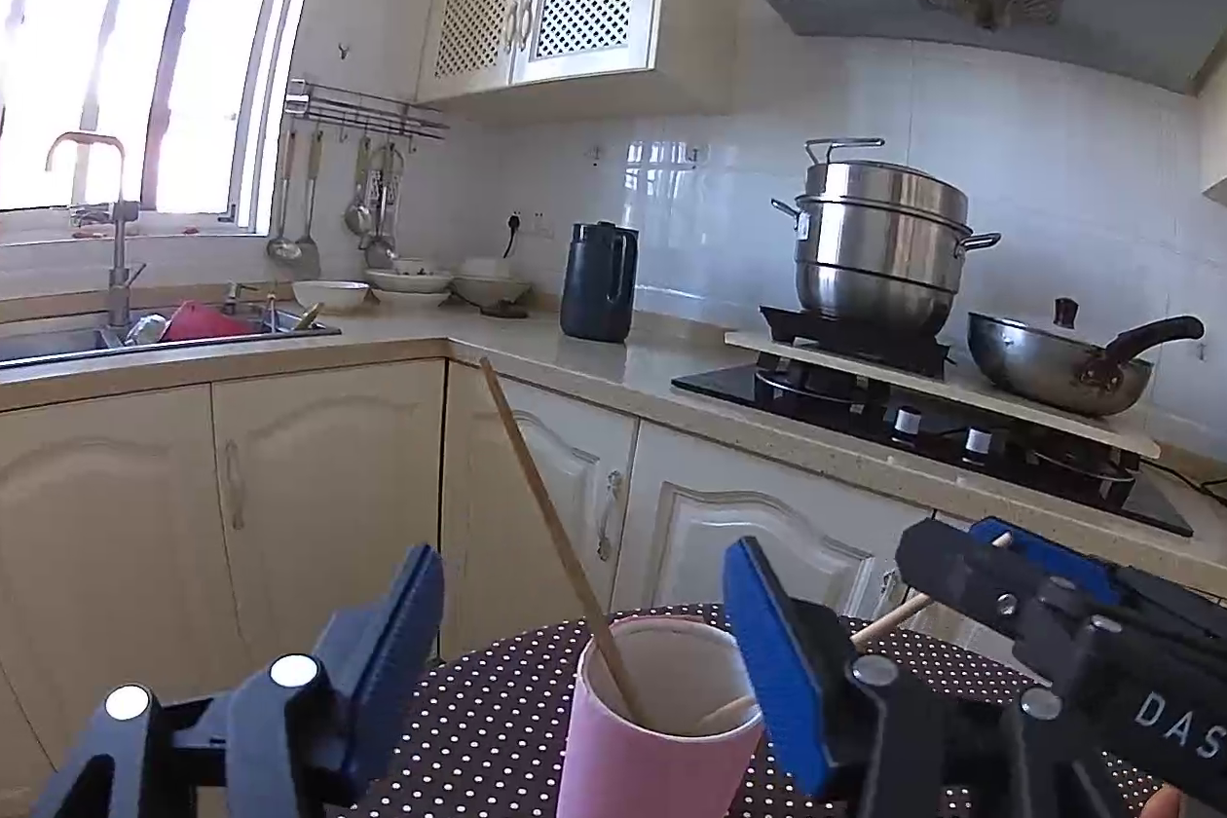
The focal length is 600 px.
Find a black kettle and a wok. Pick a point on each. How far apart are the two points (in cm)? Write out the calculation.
Black kettle: pixel (599, 280), depth ≈ 114.1 cm
Wok: pixel (1061, 357), depth ≈ 57.6 cm
Offset across the image ≈ 59.8 cm
Depth offset = 114.1 - 57.6 = 56.5 cm
Straight-line distance = sqrt(offset across the image^2 + depth offset^2) = sqrt(59.8^2 + 56.5^2) = 82.3 cm
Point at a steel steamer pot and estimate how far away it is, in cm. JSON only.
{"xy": [878, 245], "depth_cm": 76.2}
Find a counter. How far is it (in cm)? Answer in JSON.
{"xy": [401, 354], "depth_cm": 96.4}
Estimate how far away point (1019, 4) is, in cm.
63.6
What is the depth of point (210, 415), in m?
0.719
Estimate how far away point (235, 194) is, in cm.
122.5
